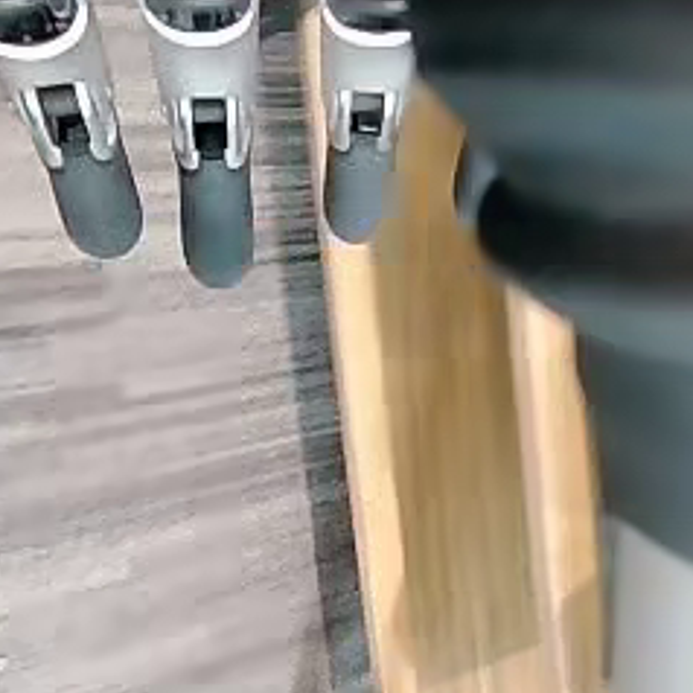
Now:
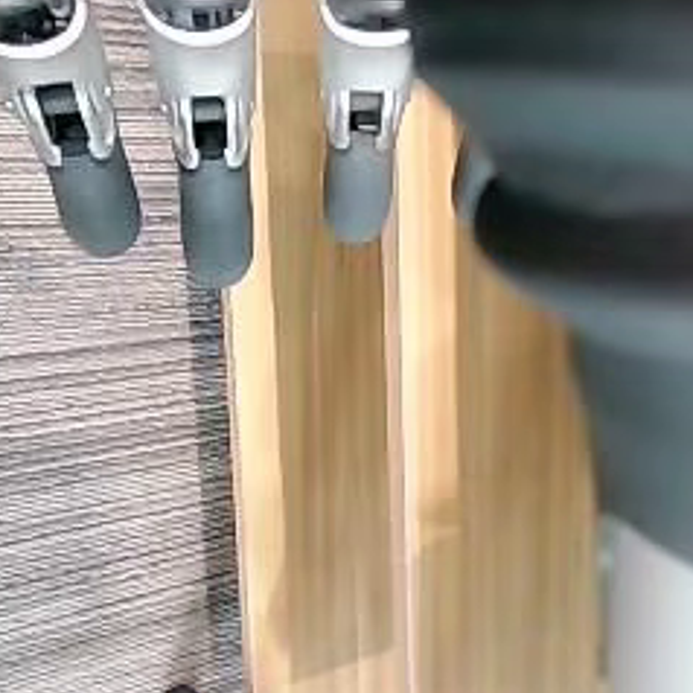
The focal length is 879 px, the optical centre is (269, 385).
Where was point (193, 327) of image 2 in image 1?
[296, 360]
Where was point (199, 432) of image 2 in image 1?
[306, 459]
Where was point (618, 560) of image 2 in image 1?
on the gripper
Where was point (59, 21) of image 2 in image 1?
on the gripper
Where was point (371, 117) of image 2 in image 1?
on the gripper
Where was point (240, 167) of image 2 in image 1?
on the gripper
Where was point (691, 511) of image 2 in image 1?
on the gripper
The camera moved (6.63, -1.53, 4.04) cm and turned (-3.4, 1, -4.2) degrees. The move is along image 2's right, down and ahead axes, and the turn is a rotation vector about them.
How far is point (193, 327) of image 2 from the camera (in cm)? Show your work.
Match in image 1: (296, 360)
Lens distortion: small
With the camera's turn undone = (296, 360) rotated by (3.4, -1, 4.2) degrees = (284, 309)
Parallax in x = 284 - 193 = 91 px
Pixels from centre = 284 - 269 = 15 px
Depth = (focal length * move right - pixels from centre * move ahead) / parallax = (879 * 6.63 - 15 * 4.04) / 91 = (5827.77 - 60.6) / 91 = 5767.17 / 91 = 63.4 cm
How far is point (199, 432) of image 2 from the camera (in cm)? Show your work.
Match in image 1: (306, 459)
Lens distortion: small
With the camera's turn undone = (306, 459) rotated by (3.4, -1, 4.2) degrees = (287, 409)
Parallax in x = 287 - 199 = 88 px
Pixels from centre = 287 - 269 = 18 px
Depth = (focal length * move right - pixels from centre * move ahead) / parallax = (879 * 6.63 - 18 * 4.04) / 88 = (5827.77 - 72.72) / 88 = 5755.05 / 88 = 65.4 cm
